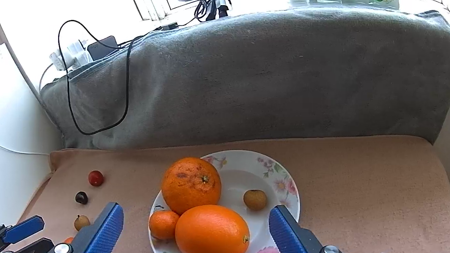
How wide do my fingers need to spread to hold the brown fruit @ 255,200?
about 1.1 inches
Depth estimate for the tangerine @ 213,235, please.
about 6.9 inches
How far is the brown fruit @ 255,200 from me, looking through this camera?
about 9.2 inches
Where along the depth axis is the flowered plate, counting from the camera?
about 10.8 inches
